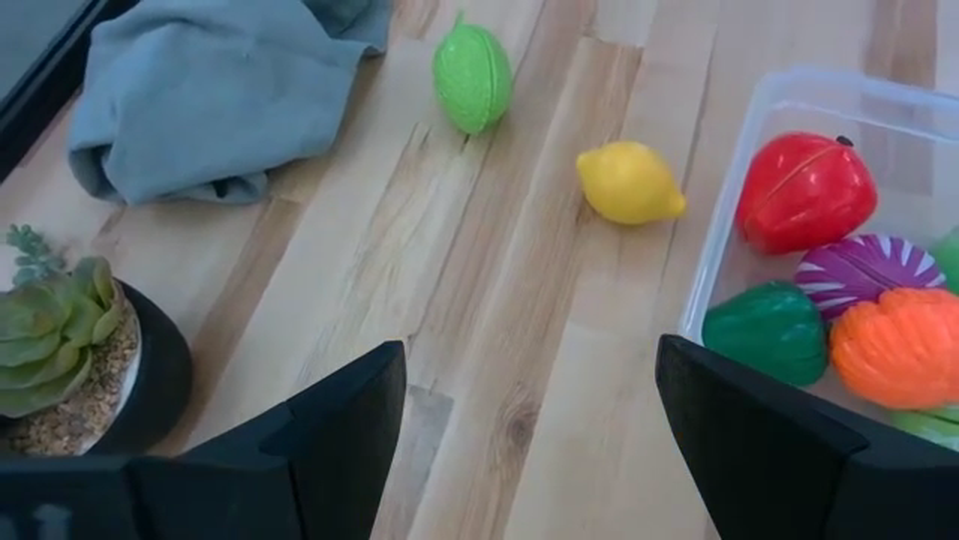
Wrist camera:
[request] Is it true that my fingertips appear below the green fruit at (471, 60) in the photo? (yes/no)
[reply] Yes
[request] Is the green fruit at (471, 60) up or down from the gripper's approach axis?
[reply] Up
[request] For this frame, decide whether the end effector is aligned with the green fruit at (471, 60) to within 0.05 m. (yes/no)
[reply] No
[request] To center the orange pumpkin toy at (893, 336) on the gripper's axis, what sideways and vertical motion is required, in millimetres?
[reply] 147 mm right, then 30 mm down
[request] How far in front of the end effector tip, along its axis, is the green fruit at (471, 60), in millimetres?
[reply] 213 mm
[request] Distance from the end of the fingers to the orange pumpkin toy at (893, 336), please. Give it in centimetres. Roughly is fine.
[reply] 17 cm
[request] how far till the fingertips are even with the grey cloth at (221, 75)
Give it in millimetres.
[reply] 216 mm
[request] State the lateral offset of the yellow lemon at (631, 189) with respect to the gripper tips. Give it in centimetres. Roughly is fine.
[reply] 7 cm right
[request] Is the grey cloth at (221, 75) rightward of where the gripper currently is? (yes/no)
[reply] No
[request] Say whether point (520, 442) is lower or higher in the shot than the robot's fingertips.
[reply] Lower
